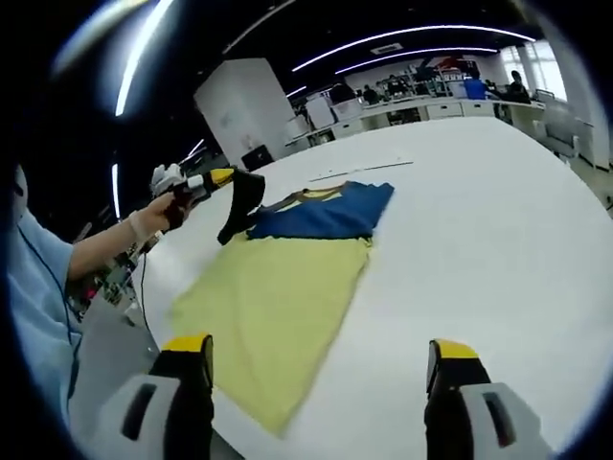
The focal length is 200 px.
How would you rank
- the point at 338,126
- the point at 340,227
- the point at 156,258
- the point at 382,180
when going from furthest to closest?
the point at 338,126
the point at 156,258
the point at 382,180
the point at 340,227

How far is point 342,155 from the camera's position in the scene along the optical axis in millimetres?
684

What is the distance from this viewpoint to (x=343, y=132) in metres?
2.019

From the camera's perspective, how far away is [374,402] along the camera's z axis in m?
0.111

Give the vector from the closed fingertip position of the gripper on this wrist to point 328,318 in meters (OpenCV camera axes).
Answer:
(0.000, 0.017, 0.062)

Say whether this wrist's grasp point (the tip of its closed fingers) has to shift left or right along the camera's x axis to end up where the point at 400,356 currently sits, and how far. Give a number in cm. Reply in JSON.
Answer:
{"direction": "right", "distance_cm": 5.6}

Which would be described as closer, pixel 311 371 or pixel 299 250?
pixel 311 371

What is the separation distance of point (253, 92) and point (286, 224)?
2.898m

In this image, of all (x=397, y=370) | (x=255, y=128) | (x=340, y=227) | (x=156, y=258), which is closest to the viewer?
(x=397, y=370)

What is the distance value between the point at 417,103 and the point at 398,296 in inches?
101.16

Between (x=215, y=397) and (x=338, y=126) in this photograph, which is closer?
(x=215, y=397)

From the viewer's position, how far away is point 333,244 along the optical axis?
27.5 centimetres

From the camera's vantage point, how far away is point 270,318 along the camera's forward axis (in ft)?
0.717

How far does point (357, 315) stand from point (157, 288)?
2.007ft

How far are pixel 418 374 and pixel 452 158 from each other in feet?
1.449

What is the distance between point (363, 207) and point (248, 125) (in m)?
2.733

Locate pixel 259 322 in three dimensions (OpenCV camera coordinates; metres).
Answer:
(-0.067, 0.091, 0.220)

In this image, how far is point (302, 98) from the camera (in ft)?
15.093

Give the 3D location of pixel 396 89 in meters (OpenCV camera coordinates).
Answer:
(2.007, -3.925, 3.687)

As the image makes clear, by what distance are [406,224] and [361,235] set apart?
2.54 inches

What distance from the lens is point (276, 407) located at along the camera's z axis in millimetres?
132

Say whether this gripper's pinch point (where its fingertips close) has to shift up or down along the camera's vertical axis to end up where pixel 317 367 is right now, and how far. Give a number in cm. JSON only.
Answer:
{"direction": "down", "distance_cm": 5.2}

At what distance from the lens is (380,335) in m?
0.156

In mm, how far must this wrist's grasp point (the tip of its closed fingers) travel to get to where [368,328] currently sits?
56

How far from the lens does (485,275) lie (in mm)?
144

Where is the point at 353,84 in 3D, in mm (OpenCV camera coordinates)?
(1078, -4613, 4398)

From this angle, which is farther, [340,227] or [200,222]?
[200,222]
